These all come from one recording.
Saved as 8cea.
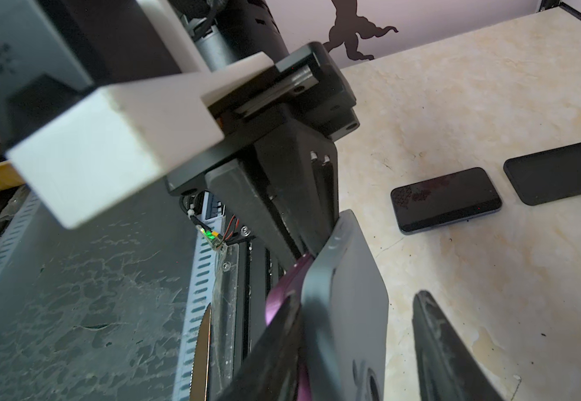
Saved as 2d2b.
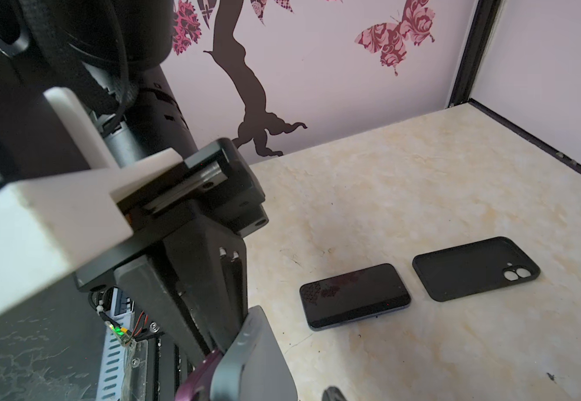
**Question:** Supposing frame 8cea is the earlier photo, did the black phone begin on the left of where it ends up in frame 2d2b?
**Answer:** No.

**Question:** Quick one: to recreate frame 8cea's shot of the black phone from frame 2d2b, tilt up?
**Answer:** No.

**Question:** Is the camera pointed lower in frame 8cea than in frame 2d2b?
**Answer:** Yes.

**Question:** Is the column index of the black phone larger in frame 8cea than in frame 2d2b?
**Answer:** Yes.

